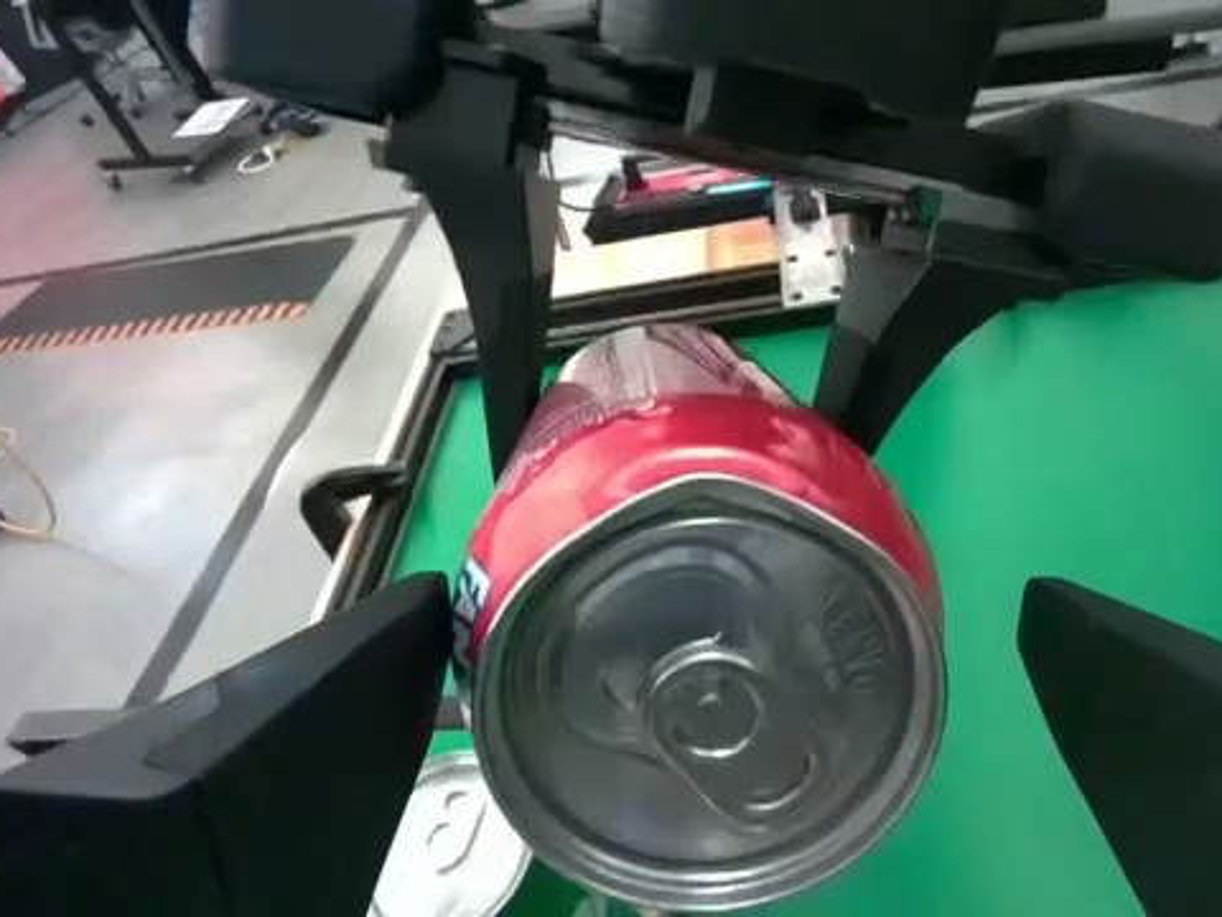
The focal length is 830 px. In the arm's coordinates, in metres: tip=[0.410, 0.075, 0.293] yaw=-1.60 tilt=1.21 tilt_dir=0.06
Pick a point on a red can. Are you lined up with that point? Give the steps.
Red can: pixel (696, 668)
Going straight down, the gripper lands at: (740, 610)
Gap right in the image ≈ -0.005 m
Gap up in the image ≈ -0.014 m
Image right, in the arm's axes = (cos(yaw), sin(yaw)) = (cos(-1.60), sin(-1.60)) = (-0.029, -1.000)
Image up, in the arm's axes = (-sin(yaw), cos(yaw)) = (1.000, -0.029)
Move = gap right · image right + gap up · image up = -0.005 · (-0.029, -1.000) + (-0.014) · (1.000, -0.029) = (-0.014, 0.005) m
Target = tip + move = (0.410, 0.075) + (-0.014, 0.005) = (0.396, 0.080) m
Distance to move = √((-0.014)² + 0.005²) = 0.015 m
Lined up (within 0.02 m)? 0.015 < 0.02, so yes
